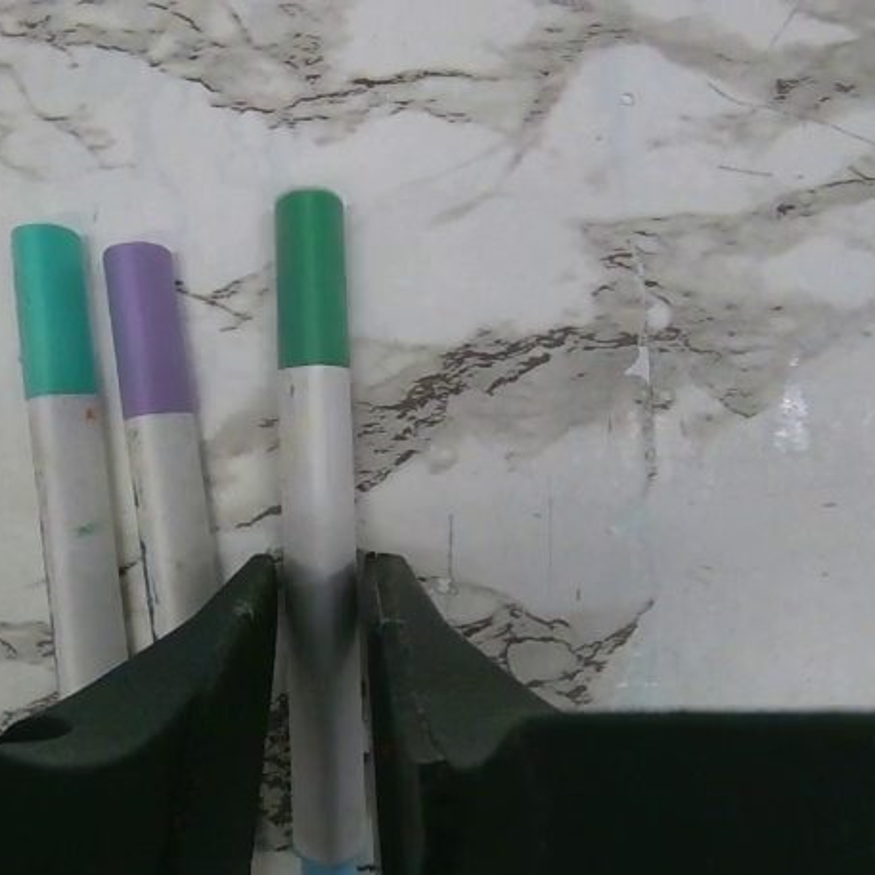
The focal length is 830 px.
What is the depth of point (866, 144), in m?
0.150
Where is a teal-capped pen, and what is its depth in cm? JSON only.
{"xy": [69, 498], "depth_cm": 14.7}
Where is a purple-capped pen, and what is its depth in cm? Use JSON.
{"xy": [165, 479], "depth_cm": 14.7}
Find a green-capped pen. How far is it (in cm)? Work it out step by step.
Location: (316, 479)
Endpoints: (283, 542), (356, 539)
Apparent size = √((356 - 283)² + (542 - 539)²) = 73 px
Actual size ≈ 1.3 cm
Depth = focal length × actual size / apparent size = 830 × 1.3 / 73 = 14.8 cm
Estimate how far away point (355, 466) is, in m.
0.153
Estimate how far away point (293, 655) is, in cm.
14.8
